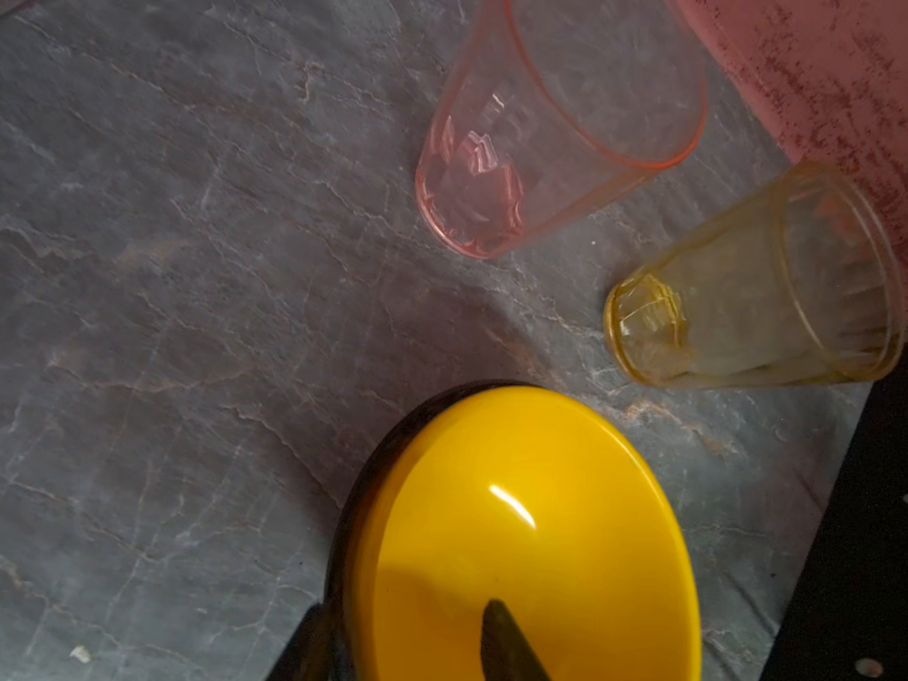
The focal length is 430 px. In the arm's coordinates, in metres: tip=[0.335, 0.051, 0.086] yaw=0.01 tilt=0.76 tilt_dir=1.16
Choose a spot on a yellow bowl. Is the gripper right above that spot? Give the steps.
Yellow bowl: at (520, 509)
Where the gripper would land: (328, 566)
Offset right in the picture ≈ 0.059 m
Offset up in the picture ≈ 0.020 m
Picture right, in the arm's axes = (cos(yaw), sin(yaw)) = (cos(0.01), sin(0.01)) = (1.000, 0.010)
Picture up, in the arm's axes = (-sin(yaw), cos(yaw)) = (-0.010, 1.000)
Move = offset right · picture right + offset up · picture up = 0.059 · (1.000, 0.010) + 0.020 · (-0.010, 1.000) = (0.059, 0.021) m
New position = tip + move = (0.335, 0.051) + (0.059, 0.021) = (0.394, 0.072) m
Distance to move = √(0.059² + 0.021²) = 0.063 m
Lined up (within 0.02 m)? 0.063 ≥ 0.02, so no
